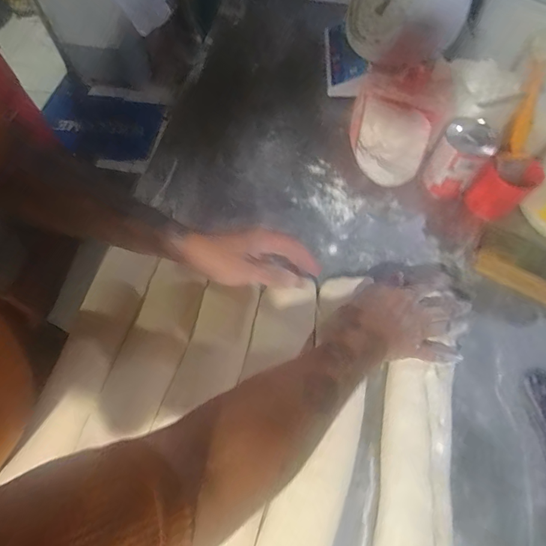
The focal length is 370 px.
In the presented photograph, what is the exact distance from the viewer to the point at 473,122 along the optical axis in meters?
0.560

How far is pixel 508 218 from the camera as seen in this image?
60.7 centimetres

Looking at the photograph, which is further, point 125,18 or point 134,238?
point 125,18

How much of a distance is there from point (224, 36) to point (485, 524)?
38.55 inches

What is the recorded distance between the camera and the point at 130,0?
134.4 centimetres

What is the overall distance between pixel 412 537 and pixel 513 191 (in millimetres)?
468

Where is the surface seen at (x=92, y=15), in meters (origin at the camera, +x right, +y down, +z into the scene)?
(-0.760, -1.084, 1.416)

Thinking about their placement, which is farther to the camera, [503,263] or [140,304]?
[503,263]

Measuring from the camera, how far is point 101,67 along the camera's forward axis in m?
1.623

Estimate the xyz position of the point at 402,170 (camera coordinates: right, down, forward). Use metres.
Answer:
(0.202, -0.164, 0.592)

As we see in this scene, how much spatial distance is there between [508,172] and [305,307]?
0.356 m

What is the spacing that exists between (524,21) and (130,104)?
163.2 centimetres

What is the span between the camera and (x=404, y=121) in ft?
2.085

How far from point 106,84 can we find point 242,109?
1.384 meters

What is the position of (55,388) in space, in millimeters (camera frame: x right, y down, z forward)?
(-279, 147, 460)

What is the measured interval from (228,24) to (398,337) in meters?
0.784

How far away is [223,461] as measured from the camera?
26.5 centimetres

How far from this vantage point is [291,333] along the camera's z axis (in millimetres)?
506

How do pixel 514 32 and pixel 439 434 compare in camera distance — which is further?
pixel 514 32

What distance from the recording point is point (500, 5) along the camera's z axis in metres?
0.622

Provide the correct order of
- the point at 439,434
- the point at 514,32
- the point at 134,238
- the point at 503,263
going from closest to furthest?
the point at 134,238 → the point at 439,434 → the point at 503,263 → the point at 514,32

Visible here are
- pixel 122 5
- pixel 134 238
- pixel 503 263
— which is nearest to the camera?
pixel 134 238

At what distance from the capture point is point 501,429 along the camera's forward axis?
50.2cm
